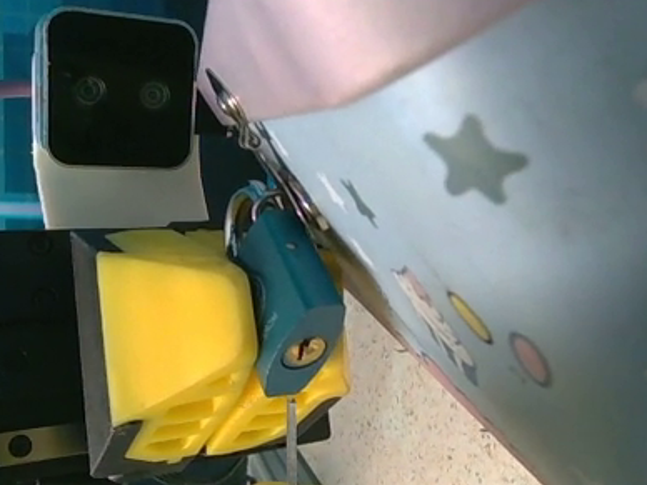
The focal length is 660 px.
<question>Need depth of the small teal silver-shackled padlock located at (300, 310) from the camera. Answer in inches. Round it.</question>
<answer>4 in</answer>
